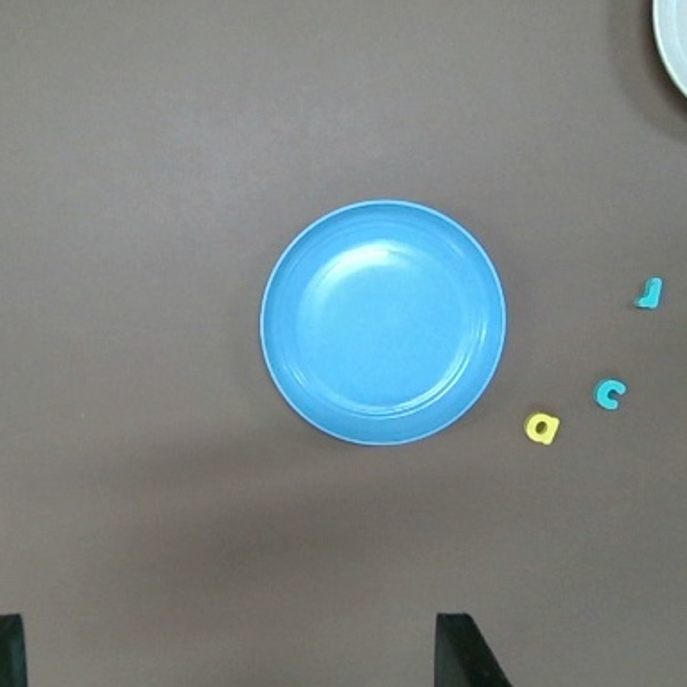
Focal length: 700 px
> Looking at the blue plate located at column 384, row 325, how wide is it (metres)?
The blue plate located at column 384, row 325: about 0.197 m.
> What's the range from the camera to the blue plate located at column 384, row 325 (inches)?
Roughly 22.6 in.
